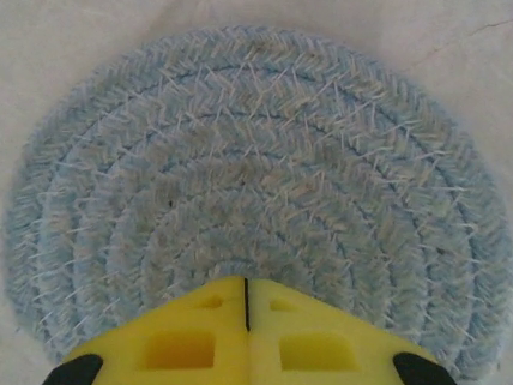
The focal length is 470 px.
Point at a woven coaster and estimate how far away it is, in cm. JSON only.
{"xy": [248, 151], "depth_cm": 9.9}
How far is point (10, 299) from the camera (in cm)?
11.4
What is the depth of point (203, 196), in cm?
10.2
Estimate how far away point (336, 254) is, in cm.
10.1
